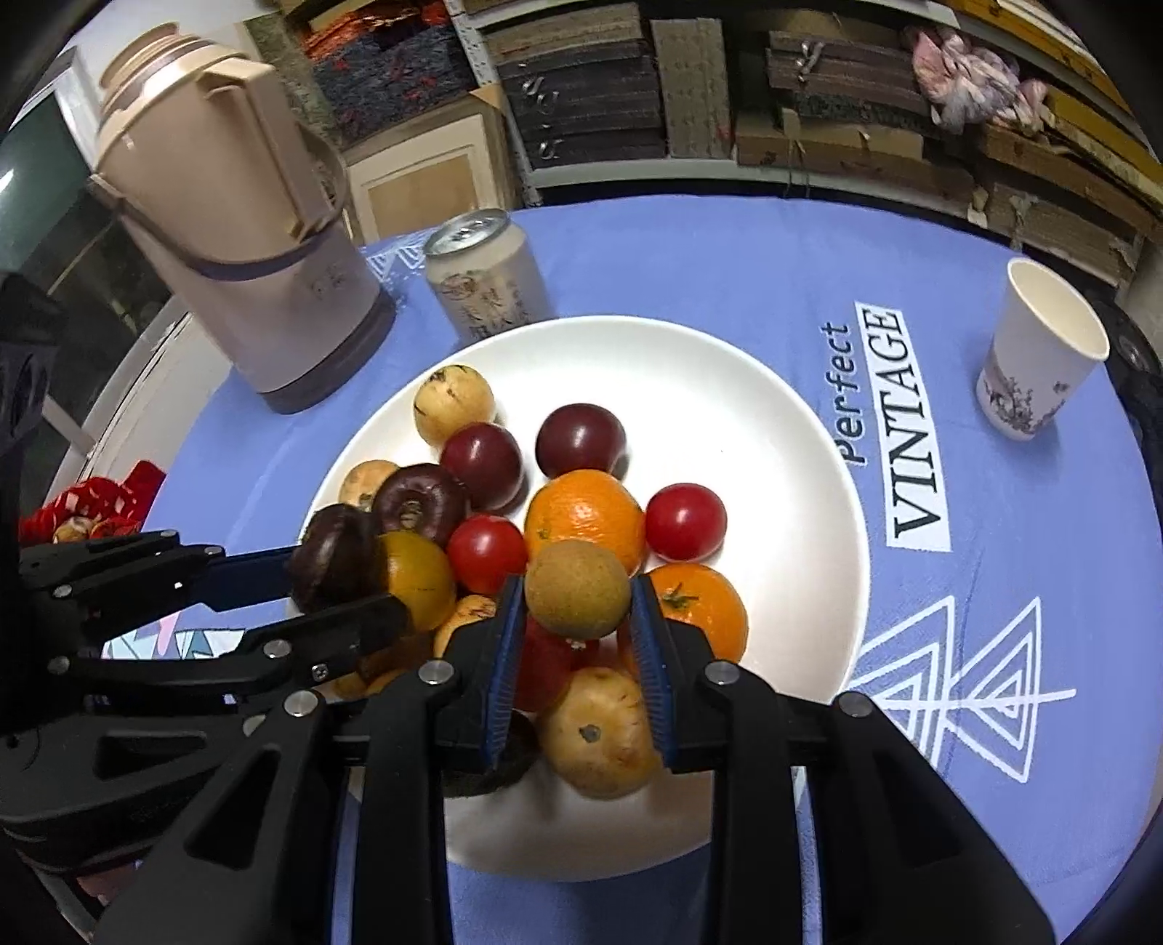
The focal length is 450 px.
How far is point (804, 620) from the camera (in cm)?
14.1
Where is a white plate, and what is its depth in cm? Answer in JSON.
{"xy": [704, 415], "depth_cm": 20.5}
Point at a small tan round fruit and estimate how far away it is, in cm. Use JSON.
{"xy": [595, 733], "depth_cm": 12.2}
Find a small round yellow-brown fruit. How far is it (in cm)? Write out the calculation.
Pixel: (575, 585)
Endpoints: (525, 589), (630, 589)
Apparent size = 630 - 525 = 105 px
Physical size ≈ 2.7 cm
Distance = focal length × physical size / apparent size = 450 × 2.7 / 105 = 11.6 cm
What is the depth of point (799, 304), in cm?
24.4
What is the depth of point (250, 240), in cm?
21.0
